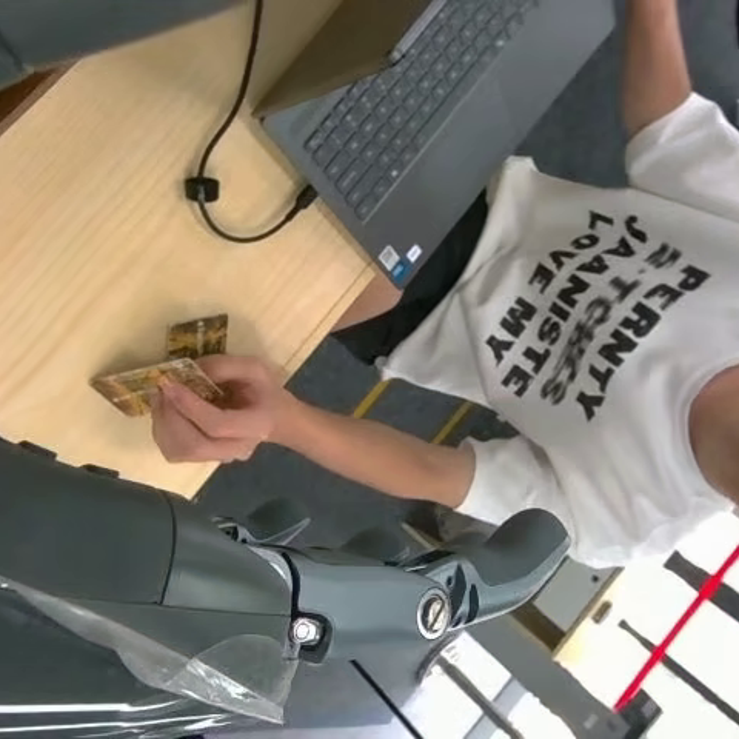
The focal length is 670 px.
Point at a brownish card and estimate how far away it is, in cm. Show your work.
Pixel: (196, 337)
Edges: (167, 343), (226, 333)
Span in pixels = √((226 - 167)² + (343 - 333)²) = 60 px
True span ≈ 4.8 cm
Distance from the camera = focal length · true span / span in pixels = 670 · 4.8 / 60 = 53.6 cm
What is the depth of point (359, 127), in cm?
51.8
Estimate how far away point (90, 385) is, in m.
0.49
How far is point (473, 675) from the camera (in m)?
3.72
